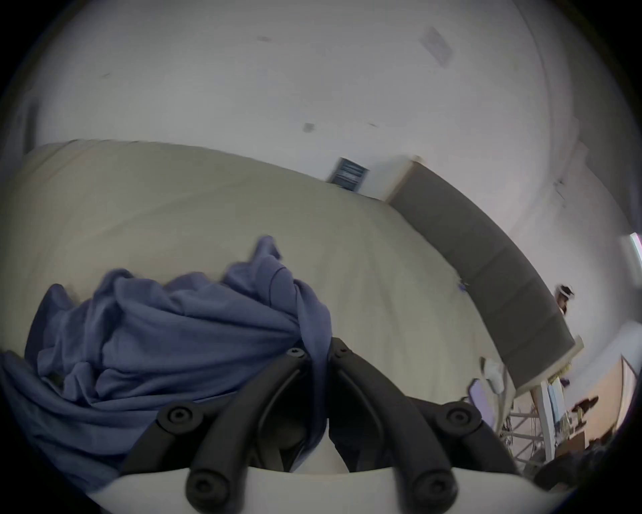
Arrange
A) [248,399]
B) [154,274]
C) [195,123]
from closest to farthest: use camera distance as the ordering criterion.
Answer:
[248,399] → [154,274] → [195,123]

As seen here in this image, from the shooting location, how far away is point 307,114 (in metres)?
0.596

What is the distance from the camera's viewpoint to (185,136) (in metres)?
0.507

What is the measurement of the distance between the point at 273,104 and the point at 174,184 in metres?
0.474

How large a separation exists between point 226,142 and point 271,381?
789 millimetres

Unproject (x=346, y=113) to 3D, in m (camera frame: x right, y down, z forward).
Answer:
(0.103, -0.584, 0.624)

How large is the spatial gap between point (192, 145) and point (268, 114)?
32.1 centimetres

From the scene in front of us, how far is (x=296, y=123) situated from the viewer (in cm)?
61.1

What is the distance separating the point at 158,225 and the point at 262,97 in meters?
0.604

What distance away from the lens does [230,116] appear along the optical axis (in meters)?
0.526

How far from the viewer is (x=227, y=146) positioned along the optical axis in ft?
1.938

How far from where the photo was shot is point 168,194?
301 millimetres

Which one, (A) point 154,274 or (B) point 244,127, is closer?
(A) point 154,274

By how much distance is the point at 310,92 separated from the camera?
1.765 feet

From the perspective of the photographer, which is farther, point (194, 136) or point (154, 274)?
point (194, 136)

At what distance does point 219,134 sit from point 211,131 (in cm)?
3.7

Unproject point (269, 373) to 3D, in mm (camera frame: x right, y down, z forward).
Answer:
(-22, 50, 70)

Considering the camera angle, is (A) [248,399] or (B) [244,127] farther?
(B) [244,127]

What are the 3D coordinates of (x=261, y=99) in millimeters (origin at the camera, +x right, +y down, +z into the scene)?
(-219, -581, 518)

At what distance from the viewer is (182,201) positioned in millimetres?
307

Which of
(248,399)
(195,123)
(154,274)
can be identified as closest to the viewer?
(248,399)

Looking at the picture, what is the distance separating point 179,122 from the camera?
1.506 feet

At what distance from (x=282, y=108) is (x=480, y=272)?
3.058ft
